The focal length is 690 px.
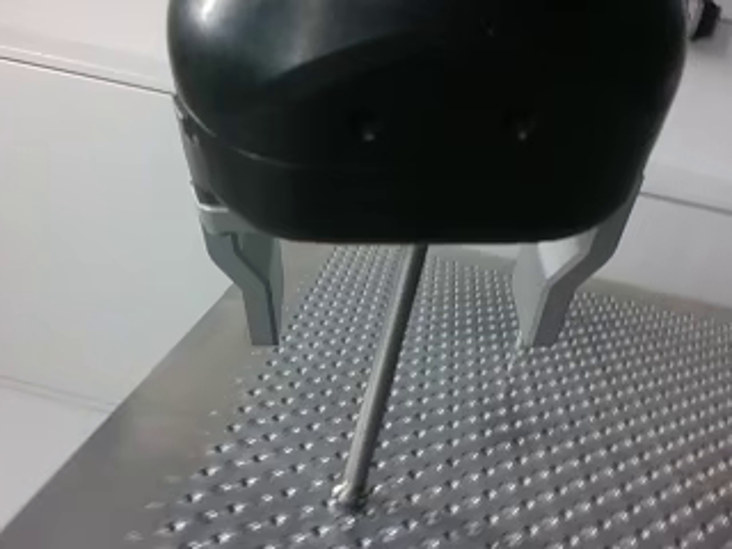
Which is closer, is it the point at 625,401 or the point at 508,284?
the point at 625,401

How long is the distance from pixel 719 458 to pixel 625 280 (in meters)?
0.815

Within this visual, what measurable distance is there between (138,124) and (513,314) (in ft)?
2.899

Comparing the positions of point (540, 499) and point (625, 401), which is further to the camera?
point (625, 401)

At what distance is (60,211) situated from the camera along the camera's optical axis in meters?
1.328

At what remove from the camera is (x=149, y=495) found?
0.308 meters

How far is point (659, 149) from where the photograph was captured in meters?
1.396

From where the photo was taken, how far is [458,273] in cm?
69.5

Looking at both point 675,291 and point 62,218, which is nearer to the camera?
point 675,291

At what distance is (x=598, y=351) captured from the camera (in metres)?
0.576

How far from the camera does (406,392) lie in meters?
0.450

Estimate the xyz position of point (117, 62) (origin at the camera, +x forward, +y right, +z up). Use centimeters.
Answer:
(131.7, -46.8, 39.8)

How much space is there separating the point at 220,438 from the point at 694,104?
1290mm

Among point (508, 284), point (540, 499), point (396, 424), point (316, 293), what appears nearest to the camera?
point (540, 499)

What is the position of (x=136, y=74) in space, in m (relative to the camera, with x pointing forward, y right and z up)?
(1.240, -0.408, 0.355)

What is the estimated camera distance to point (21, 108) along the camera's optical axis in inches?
49.88

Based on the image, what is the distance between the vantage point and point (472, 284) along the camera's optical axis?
0.669 m

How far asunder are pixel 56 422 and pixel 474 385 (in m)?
1.183

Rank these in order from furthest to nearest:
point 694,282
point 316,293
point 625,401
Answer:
point 694,282, point 316,293, point 625,401

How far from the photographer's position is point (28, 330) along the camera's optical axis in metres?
1.429

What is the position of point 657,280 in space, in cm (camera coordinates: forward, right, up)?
(121.6, 50.3, -1.0)

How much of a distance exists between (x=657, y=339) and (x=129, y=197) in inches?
39.07

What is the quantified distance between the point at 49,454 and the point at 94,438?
1106 millimetres
